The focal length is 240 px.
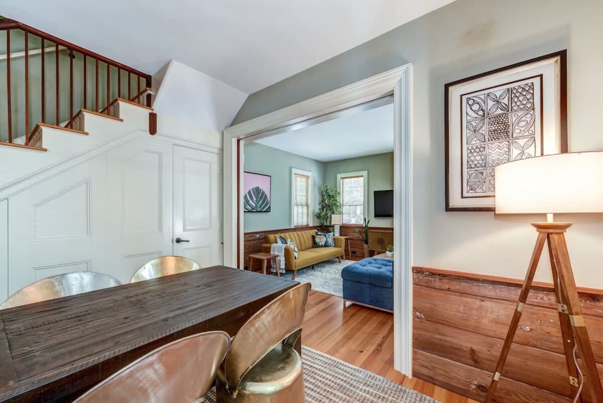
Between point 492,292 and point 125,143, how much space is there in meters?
3.13

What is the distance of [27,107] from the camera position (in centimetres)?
182

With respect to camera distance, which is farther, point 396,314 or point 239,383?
point 396,314

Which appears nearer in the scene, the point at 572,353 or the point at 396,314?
the point at 572,353

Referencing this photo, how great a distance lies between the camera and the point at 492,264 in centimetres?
145

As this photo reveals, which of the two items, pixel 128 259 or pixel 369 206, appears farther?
pixel 369 206

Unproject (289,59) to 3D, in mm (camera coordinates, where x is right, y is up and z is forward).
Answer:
(-109, 1309, 2229)

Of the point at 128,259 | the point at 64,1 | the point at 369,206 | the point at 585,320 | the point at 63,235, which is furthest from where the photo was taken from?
the point at 369,206

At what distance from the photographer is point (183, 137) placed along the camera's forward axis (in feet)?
9.11

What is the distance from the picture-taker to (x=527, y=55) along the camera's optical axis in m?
1.37

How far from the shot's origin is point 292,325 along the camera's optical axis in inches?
42.2

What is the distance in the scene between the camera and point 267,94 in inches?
107

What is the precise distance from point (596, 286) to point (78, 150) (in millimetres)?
3518

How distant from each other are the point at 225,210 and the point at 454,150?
2.56m

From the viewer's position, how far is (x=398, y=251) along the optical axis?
1.76 meters

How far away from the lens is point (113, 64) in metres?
2.31

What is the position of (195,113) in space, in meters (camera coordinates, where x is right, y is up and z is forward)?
(-1.21, 1.01, 2.77)

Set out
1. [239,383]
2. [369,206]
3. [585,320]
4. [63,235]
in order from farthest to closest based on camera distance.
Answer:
[369,206]
[63,235]
[585,320]
[239,383]

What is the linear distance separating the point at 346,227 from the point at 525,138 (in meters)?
5.12

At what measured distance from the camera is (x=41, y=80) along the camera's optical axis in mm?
2195

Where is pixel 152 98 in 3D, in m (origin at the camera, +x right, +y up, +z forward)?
(-1.54, 1.05, 2.49)

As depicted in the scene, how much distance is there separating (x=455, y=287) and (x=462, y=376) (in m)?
0.56

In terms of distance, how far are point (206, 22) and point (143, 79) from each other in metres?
1.38
